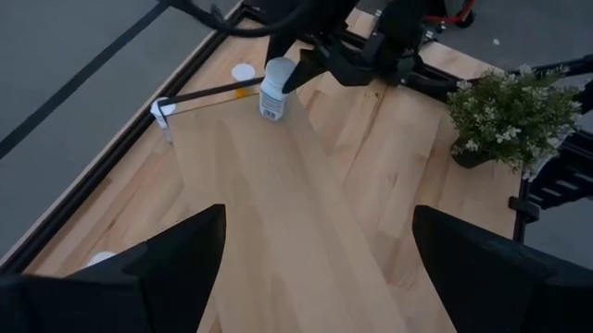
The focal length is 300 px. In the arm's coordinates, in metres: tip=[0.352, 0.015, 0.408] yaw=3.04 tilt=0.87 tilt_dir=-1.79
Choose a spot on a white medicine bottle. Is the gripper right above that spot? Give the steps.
White medicine bottle: at (276, 88)
Going straight down, the gripper lands at: (277, 300)
Gap right in the image ≈ -0.015 m
Gap up in the image ≈ 0.237 m
Image right, in the arm's axes = (cos(yaw), sin(yaw)) = (cos(3.04), sin(3.04)) = (-0.995, 0.101)
Image up, in the arm's axes = (-sin(yaw), cos(yaw)) = (-0.101, -0.995)
Move = gap right · image right + gap up · image up = -0.015 · (-0.995, 0.101) + 0.237 · (-0.101, -0.995) = (-0.009, -0.237) m
Target = tip + move = (0.352, 0.015) + (-0.009, -0.237) = (0.343, -0.222) m
Distance to move = √((-0.009)² + (-0.237)²) = 0.237 m
Lined up (within 0.02 m)? 0.237 ≥ 0.02, so no
